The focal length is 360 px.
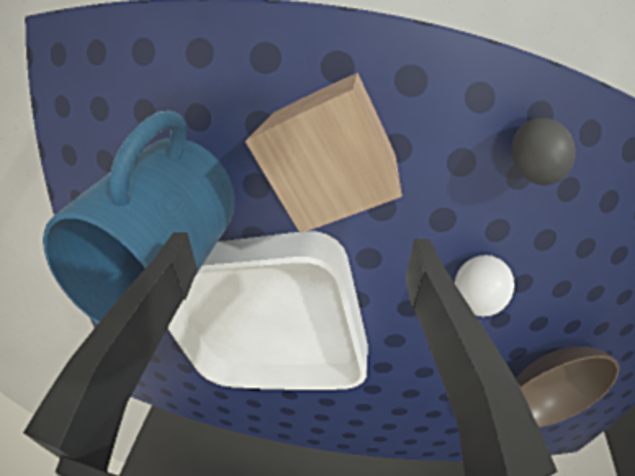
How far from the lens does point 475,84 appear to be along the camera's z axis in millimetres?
178

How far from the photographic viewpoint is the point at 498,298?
21.0 centimetres

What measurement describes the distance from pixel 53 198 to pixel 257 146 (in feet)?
0.824

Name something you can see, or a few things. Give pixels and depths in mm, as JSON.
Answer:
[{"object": "block", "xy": [328, 156], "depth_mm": 159}, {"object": "bowl", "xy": [567, 381], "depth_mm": 313}, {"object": "tray", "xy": [275, 314], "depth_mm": 301}, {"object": "mug", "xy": [138, 218], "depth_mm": 154}, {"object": "ball", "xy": [544, 151], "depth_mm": 158}]

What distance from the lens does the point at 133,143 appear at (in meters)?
0.142

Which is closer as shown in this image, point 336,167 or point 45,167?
point 336,167

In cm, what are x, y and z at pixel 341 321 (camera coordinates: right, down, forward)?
(2.0, 7.0, 29.4)

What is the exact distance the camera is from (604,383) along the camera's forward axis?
27.4 centimetres

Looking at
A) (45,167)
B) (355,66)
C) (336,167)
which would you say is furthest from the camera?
(45,167)

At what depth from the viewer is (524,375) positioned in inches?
10.93

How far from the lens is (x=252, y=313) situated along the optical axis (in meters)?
0.304

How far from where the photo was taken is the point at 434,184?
0.713 ft

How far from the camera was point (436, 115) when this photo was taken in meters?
0.193

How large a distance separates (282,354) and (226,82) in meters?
0.248

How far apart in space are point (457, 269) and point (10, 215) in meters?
1.857

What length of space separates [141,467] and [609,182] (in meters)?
0.750

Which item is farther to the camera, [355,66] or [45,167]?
[45,167]

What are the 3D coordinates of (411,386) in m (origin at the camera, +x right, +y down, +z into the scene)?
(0.098, 0.157, 0.344)
